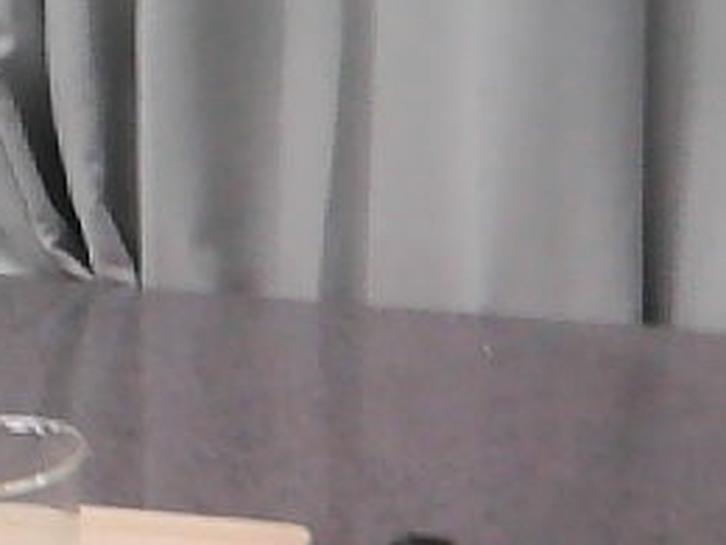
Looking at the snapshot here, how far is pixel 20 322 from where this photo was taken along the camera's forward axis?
2.415ft

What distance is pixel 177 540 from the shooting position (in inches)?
18.01

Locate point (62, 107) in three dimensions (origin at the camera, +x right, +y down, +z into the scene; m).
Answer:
(-0.169, -0.093, 0.777)

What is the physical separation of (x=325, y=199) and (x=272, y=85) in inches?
2.86

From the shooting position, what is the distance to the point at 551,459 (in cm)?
57.4

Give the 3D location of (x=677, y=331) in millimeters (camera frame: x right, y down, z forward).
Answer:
(172, 32, 744)

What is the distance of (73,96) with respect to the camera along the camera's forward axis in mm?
772

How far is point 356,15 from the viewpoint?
30.72 inches

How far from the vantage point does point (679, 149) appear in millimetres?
744

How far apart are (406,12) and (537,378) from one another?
0.23 meters

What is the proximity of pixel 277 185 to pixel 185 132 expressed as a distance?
6.4cm

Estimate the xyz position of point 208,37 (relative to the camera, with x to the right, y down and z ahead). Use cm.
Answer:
(-8.7, -13.1, 76.6)

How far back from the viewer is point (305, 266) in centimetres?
80.6

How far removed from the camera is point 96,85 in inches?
30.36

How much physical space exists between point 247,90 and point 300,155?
0.157 feet

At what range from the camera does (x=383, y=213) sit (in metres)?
0.80

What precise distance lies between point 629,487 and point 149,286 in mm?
358

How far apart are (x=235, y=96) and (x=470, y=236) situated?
6.16 inches
